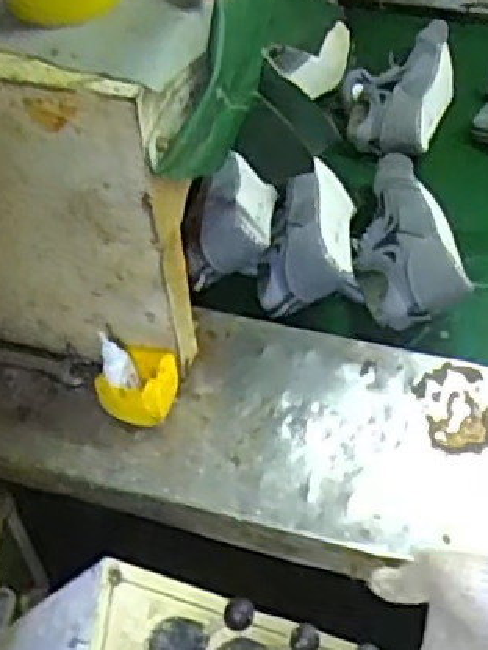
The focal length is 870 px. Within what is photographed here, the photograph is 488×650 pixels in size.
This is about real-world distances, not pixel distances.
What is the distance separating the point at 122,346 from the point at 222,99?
0.262 m

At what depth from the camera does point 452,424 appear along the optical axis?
0.855m

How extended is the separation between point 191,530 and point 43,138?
38.1 cm

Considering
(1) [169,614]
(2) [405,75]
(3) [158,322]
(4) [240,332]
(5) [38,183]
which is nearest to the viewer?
(1) [169,614]

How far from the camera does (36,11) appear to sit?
71.7cm

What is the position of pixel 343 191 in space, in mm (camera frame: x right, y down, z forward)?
(126, -170, 1093)

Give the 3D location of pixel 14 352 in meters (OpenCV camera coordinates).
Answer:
(-0.237, 0.027, 0.936)

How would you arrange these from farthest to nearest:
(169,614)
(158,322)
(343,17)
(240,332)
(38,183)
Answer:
(343,17) → (240,332) → (158,322) → (38,183) → (169,614)

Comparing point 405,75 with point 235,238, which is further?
point 405,75

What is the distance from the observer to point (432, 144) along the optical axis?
1.152 m

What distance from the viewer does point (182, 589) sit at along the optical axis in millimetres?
686

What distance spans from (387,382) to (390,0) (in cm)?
78.4

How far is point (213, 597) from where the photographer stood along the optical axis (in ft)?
2.265

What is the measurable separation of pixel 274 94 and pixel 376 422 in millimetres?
343

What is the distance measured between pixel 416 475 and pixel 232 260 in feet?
1.127

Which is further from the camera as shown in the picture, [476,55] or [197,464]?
[476,55]

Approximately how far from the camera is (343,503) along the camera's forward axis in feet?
2.591

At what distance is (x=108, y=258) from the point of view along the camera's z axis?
0.786 meters

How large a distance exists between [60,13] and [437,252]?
46.1 cm

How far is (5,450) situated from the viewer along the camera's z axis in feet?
2.826

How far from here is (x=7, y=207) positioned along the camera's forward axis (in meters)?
0.781

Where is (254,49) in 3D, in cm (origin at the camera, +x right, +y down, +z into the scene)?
(0.9, -26.7, 82.8)

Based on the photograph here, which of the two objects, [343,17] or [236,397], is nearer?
[236,397]
